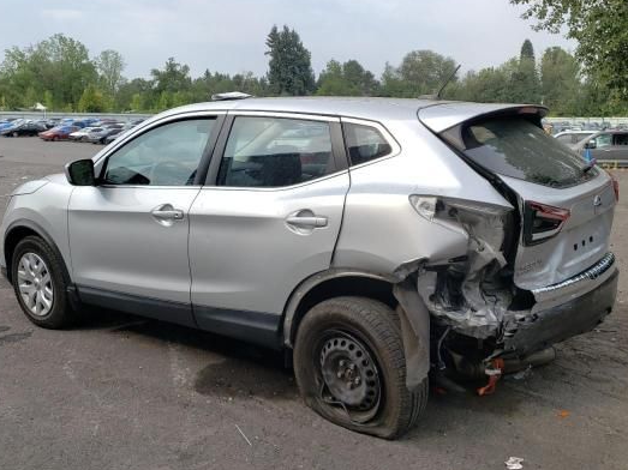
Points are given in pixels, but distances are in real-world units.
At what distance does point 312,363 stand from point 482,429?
1.01 metres

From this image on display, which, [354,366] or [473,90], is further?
[473,90]

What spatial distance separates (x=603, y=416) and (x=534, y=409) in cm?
38

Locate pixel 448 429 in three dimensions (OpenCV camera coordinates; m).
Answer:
(0.75, 1.09, 3.73)

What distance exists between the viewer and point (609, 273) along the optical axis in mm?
4025

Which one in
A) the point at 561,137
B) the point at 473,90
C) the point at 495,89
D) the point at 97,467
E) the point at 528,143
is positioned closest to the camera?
the point at 97,467

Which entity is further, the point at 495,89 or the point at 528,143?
the point at 495,89

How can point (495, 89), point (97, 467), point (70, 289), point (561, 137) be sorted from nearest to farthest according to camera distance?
point (97, 467) < point (70, 289) < point (561, 137) < point (495, 89)

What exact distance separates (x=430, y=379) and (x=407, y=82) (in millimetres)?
39368

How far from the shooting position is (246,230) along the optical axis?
155 inches

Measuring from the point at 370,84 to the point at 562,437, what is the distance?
5336 centimetres

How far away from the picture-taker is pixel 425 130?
359 cm

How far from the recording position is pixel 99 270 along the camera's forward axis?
15.9ft

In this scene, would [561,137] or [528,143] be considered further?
[561,137]

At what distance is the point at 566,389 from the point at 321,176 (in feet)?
6.84

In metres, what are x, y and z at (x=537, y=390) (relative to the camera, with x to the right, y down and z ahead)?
(1.42, 0.99, 4.22)

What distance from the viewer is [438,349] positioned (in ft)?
11.5

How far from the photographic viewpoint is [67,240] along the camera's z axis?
4983 millimetres

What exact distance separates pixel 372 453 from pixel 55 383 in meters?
2.17

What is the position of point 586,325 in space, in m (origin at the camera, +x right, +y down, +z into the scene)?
(1.56, 0.52, 3.79)

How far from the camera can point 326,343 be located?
374 centimetres

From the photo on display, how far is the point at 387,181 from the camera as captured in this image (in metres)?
3.49

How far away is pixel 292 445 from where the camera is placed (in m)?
3.56
